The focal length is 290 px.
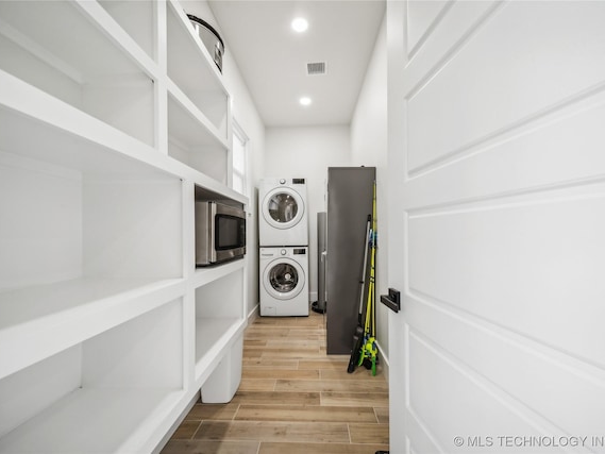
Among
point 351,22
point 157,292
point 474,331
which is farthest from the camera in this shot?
point 351,22

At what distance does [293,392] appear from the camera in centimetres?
198

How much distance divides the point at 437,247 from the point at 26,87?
3.11 feet

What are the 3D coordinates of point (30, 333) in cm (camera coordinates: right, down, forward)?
(-45, 18, 48)

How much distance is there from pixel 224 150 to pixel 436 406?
163cm

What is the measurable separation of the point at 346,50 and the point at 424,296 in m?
2.67

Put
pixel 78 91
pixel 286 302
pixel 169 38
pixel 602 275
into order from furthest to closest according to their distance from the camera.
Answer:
pixel 286 302 → pixel 169 38 → pixel 78 91 → pixel 602 275

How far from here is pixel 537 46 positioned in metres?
0.50

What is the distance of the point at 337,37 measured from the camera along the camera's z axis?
2568 millimetres

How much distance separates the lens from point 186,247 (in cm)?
102

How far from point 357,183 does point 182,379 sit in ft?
6.93

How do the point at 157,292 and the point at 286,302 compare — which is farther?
the point at 286,302

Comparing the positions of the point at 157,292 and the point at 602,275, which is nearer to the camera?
the point at 602,275

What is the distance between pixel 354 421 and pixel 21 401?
1.55 meters

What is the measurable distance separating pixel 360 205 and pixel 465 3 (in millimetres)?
1987

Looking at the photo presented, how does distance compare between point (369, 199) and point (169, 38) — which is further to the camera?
point (369, 199)

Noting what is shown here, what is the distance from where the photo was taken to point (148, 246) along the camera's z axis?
1.01 m

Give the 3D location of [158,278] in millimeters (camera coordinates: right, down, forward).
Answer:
(-501, 179, 1008)

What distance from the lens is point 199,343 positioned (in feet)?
4.46

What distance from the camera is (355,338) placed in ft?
7.85

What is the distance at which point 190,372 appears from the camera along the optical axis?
3.32 feet

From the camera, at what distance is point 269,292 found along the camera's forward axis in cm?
380

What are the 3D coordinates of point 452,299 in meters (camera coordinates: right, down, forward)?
(0.39, 0.19, 0.74)
